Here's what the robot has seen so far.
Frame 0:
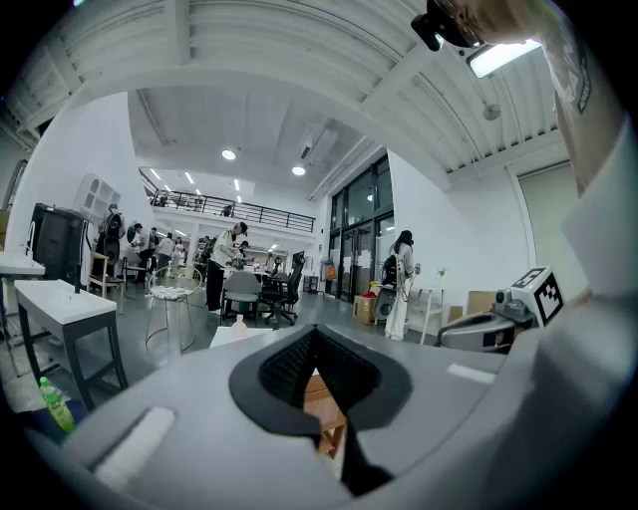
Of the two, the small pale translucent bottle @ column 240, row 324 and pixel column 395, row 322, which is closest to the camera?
The small pale translucent bottle @ column 240, row 324, by the look of it.
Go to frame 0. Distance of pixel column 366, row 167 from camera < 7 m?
Yes
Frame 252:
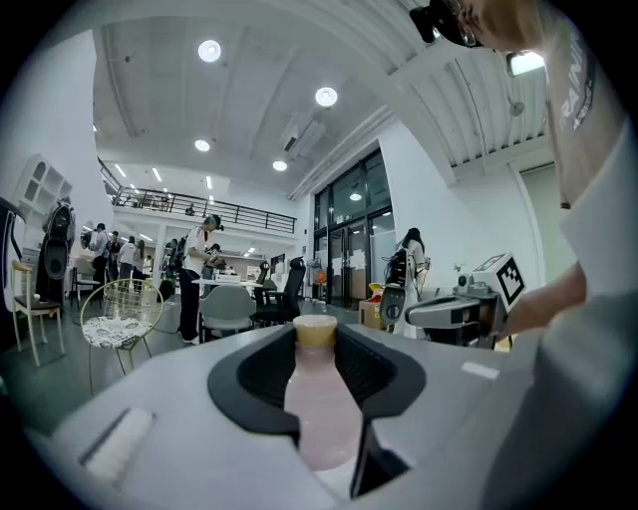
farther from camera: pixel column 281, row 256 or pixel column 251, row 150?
Pixel column 281, row 256 is farther.
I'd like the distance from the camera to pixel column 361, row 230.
Somewhere near 4.25 m.
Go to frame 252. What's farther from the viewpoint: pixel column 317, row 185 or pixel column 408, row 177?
That's pixel column 317, row 185.
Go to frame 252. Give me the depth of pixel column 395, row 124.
Roughly 2.93 m.
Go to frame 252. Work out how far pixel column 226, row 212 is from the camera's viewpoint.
5.22 m from the camera.
